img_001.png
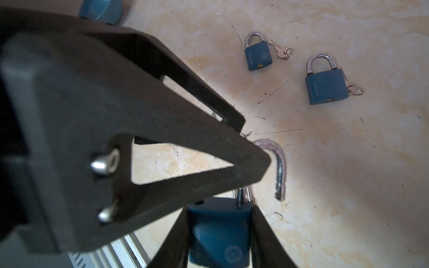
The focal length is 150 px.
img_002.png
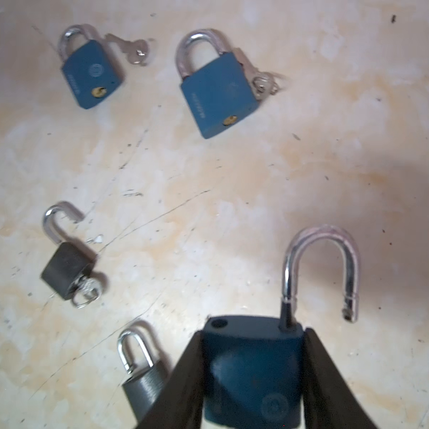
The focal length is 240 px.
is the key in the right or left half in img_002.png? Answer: left
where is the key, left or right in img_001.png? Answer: right
